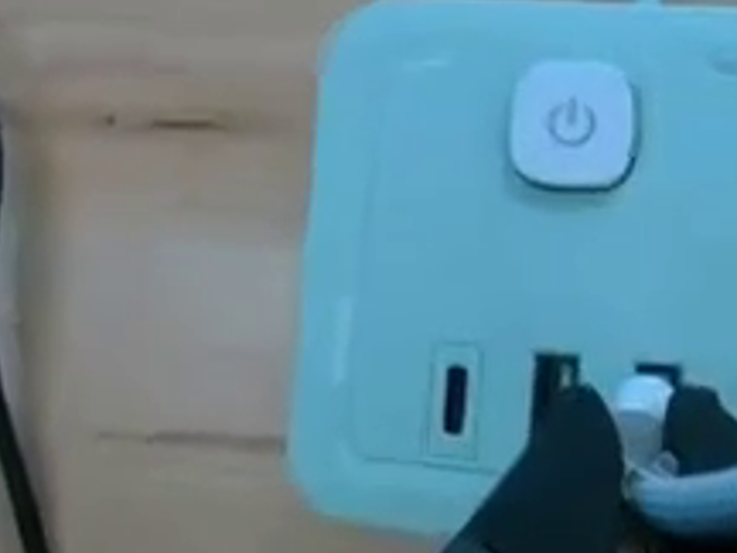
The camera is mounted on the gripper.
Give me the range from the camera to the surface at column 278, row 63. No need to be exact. About 24 cm
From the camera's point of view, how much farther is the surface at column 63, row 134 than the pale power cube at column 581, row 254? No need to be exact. About 12 cm
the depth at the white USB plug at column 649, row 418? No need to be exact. About 10 cm
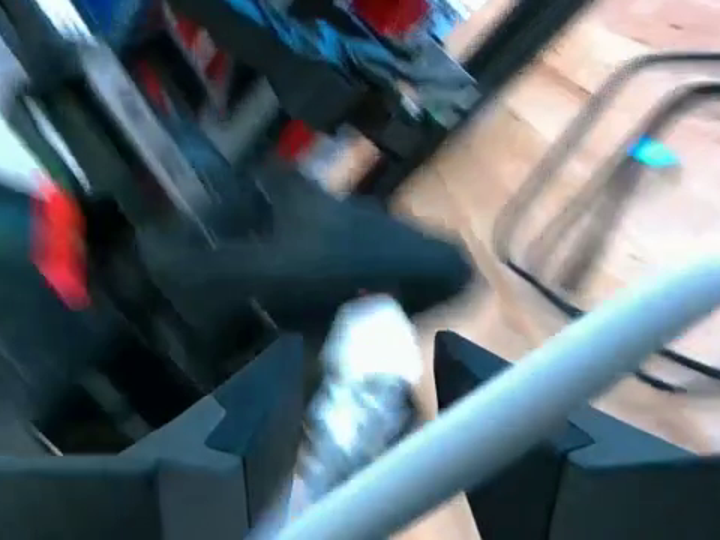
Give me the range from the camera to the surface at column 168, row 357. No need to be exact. About 15 cm
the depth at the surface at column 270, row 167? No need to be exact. About 15 cm
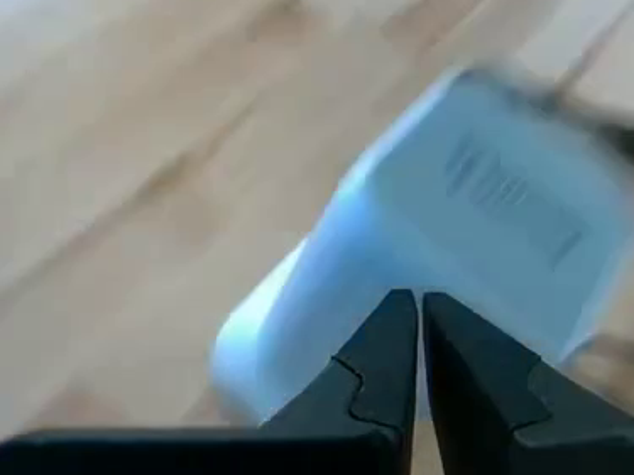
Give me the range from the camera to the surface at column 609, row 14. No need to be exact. About 41 cm
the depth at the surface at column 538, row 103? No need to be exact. About 35 cm
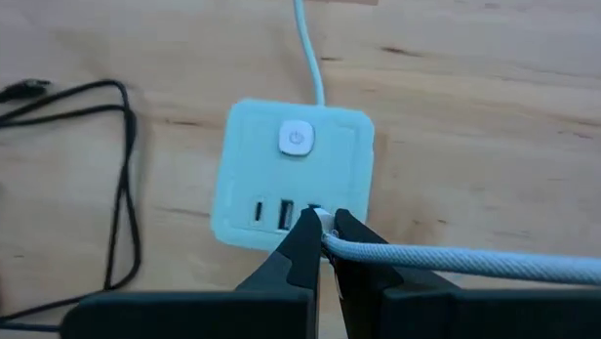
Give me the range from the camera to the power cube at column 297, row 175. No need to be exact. About 14 cm
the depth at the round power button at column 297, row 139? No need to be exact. About 14 cm
